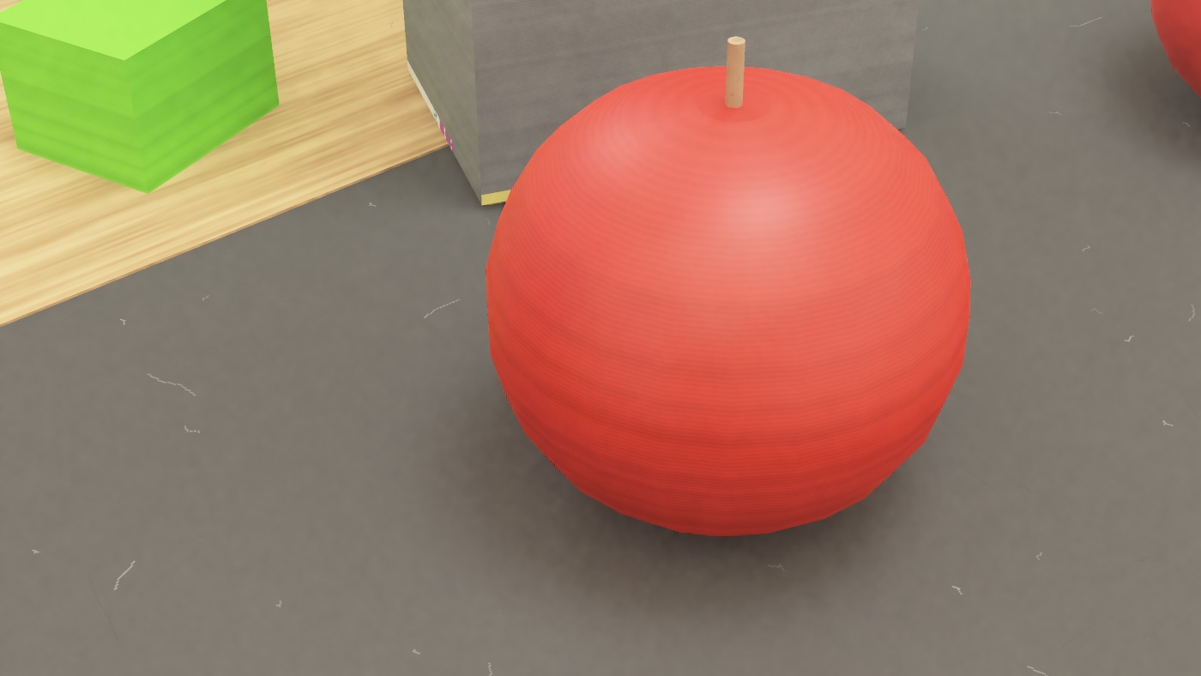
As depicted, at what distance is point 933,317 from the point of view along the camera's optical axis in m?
0.263

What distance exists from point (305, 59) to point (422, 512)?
0.162 metres

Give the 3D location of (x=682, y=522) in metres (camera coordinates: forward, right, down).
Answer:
(0.273, 0.012, 0.027)

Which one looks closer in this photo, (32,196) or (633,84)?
(633,84)

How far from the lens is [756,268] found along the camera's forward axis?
0.824 ft

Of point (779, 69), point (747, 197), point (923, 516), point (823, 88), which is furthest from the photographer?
point (779, 69)

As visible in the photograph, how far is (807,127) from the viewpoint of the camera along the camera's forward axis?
264 millimetres

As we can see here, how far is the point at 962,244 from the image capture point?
0.276 m

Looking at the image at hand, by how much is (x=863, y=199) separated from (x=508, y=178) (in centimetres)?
12.7

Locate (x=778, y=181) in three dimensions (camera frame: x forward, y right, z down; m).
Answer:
(0.256, 0.025, -0.022)

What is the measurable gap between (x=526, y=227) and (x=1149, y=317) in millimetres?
135

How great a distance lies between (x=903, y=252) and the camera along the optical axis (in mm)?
259

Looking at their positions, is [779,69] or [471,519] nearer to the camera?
[471,519]

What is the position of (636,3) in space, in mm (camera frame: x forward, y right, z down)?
(358, 7, -65)

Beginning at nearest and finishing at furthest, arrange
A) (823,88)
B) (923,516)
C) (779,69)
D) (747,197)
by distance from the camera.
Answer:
(747,197) → (823,88) → (923,516) → (779,69)

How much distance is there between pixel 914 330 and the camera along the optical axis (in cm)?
26.0

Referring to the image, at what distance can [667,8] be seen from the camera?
361mm

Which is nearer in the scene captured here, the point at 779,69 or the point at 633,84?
the point at 633,84

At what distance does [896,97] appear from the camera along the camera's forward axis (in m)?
0.392

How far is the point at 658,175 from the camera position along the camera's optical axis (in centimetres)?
25.8

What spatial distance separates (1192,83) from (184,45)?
20.9 cm

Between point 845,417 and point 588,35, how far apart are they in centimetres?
12.8

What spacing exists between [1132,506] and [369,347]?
136 mm
